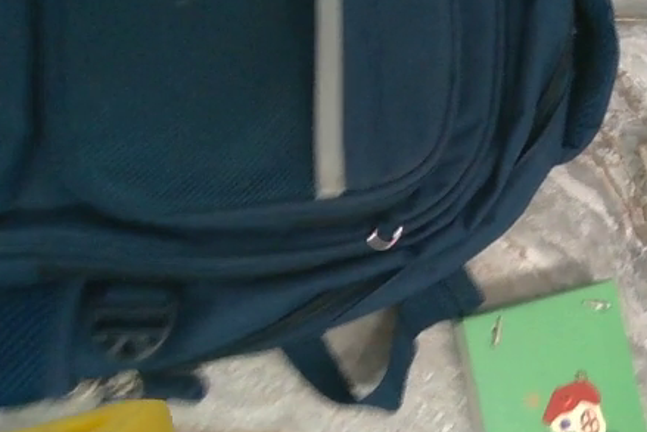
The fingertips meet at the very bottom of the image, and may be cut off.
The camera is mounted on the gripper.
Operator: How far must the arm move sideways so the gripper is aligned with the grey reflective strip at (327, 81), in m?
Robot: I'd say 0.035 metres to the left.
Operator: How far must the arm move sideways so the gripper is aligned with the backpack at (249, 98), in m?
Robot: I'd say 0.064 metres to the left.
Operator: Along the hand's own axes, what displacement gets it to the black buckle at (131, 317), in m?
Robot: It's 0.110 metres to the left, 0.062 metres down and 0.113 metres forward in the gripper's frame.
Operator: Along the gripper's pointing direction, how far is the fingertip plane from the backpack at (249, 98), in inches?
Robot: Approx. 6.0 inches.
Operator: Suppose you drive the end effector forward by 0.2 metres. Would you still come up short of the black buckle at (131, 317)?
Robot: no
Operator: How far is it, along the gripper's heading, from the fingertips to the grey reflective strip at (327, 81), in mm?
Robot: Roughly 158 millimetres ahead of the tips.
